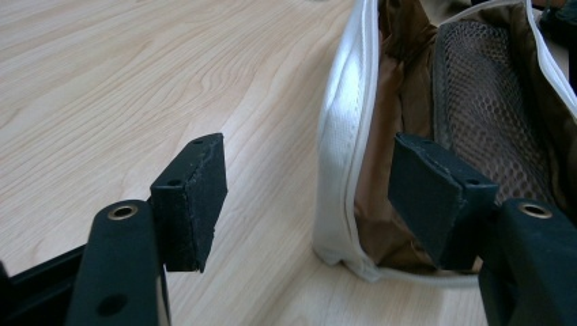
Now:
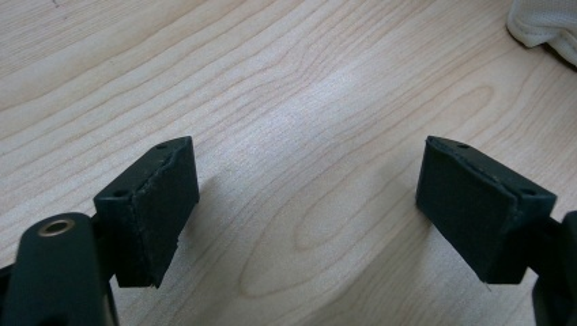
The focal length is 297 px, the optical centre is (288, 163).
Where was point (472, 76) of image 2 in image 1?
[288, 308]
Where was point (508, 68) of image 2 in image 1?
[316, 289]
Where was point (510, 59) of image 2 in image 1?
[317, 278]
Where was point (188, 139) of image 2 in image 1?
on the gripper
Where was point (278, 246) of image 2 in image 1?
out of view
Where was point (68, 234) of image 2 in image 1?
on the gripper
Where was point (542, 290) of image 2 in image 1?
on the gripper
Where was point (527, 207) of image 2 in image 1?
on the gripper
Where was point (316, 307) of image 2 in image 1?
out of view
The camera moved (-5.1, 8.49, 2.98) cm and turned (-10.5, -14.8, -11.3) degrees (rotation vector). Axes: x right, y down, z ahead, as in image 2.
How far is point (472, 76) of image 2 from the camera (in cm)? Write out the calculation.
Same point in image 1: (288, 308)
Lens distortion: small
Without the rotation = (288, 308) rotated by (10.5, 14.8, 11.3) degrees = (341, 253)
Parallax in y = 253 - 76 = 177 px
Pixels from centre = 253 - 163 = 90 px
Depth = (focal length · move down - pixels from centre · move ahead) / parallax = (297 · 8.49 - 90 · 2.98) / 177 = (2521.53 - 268.2) / 177 = 2253.33 / 177 = 12.7 cm
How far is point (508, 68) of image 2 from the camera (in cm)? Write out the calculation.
Same point in image 1: (316, 289)
Lens distortion: small
Without the rotation = (316, 289) rotated by (10.5, 14.8, 11.3) degrees = (372, 244)
Parallax in y = 244 - 68 = 176 px
Pixels from centre = 244 - 163 = 81 px
Depth = (focal length · move down - pixels from centre · move ahead) / parallax = (297 · 8.49 - 81 · 2.98) / 176 = (2521.53 - 241.38) / 176 = 2280.15 / 176 = 13.0 cm
